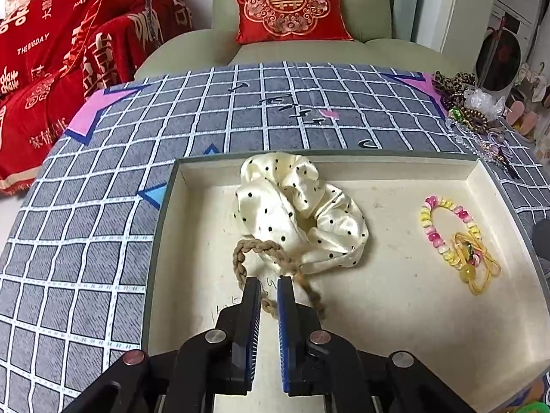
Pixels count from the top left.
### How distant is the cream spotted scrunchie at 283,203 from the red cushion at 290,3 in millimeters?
939

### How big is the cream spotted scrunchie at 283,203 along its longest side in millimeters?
99

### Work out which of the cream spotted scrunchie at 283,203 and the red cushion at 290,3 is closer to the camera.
cream spotted scrunchie

